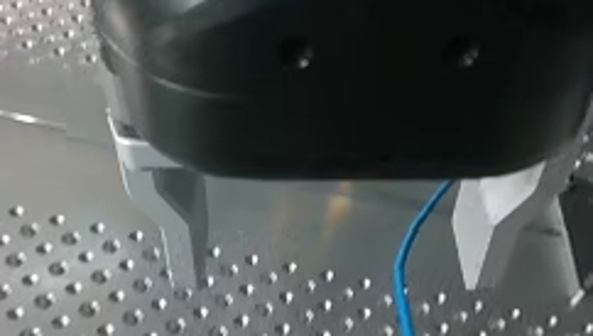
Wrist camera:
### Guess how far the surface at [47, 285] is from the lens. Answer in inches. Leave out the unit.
13.4

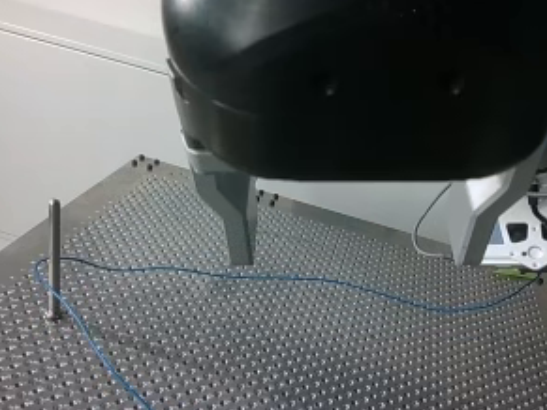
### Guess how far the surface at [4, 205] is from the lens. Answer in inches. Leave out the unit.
74.4

